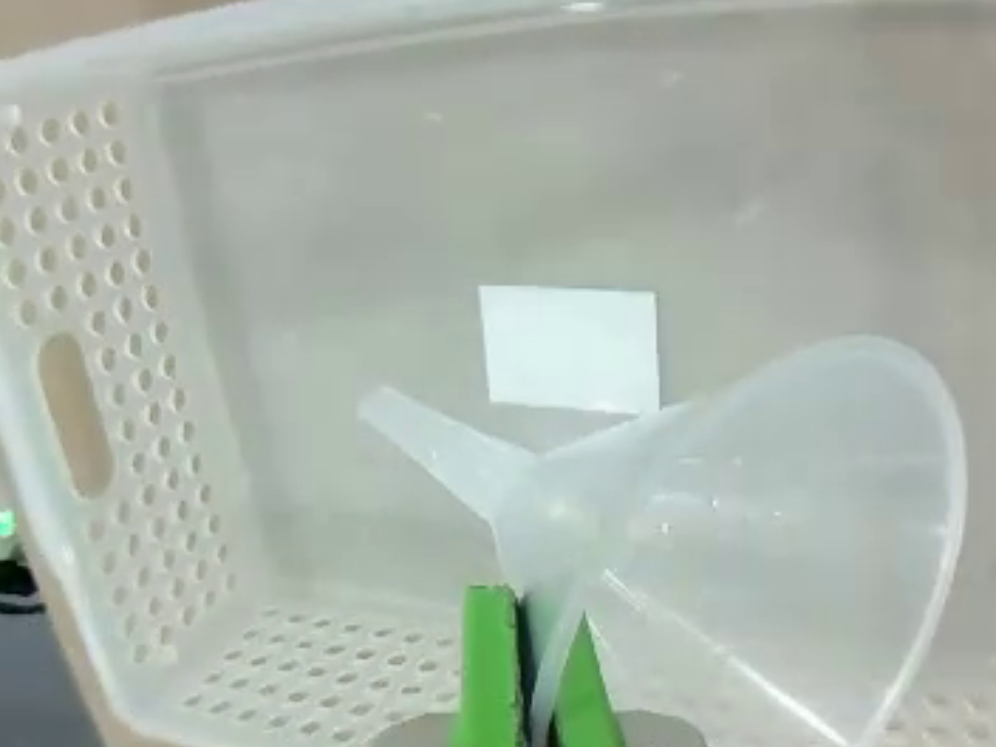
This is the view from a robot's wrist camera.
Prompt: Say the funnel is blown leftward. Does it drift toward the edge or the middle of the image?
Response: the middle

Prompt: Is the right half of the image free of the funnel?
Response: no

